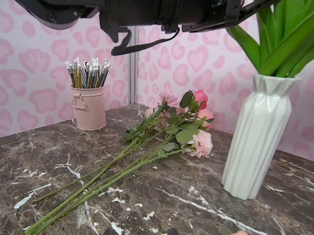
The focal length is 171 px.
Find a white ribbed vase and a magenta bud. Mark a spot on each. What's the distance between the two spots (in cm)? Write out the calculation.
White ribbed vase: pixel (259, 134), depth ~ 23.7 cm
Magenta bud: pixel (201, 97), depth ~ 48.4 cm
Gap across the image ~ 10.6 cm
Depth gap = 48.4 - 23.7 = 24.7 cm
Straight-line distance = sqrt(gap across the image**2 + depth gap**2) = sqrt(10.6**2 + 24.7**2) = 26.9 cm
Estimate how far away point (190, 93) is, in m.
0.47
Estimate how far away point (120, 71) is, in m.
0.74
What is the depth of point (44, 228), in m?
0.23
